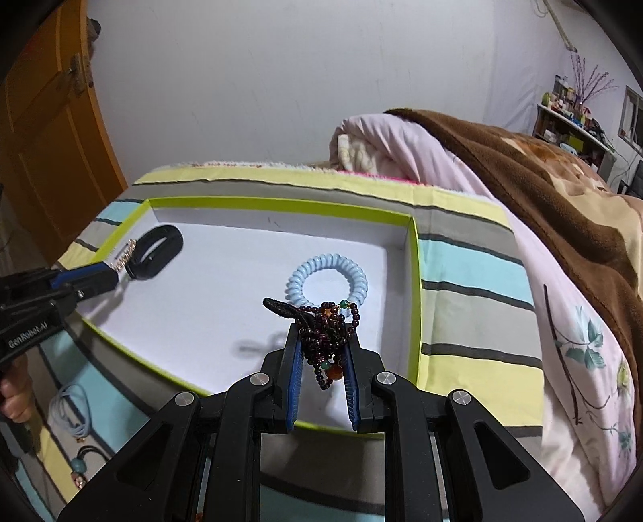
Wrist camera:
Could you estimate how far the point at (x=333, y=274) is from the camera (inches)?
7.1 inches
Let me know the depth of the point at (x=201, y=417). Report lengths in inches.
2.4 inches
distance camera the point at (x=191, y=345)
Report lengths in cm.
14.5 centimetres
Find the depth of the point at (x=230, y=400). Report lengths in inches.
2.5 inches
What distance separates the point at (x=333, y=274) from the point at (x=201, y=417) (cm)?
13.5 centimetres
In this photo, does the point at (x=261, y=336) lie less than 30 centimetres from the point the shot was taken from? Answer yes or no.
Yes
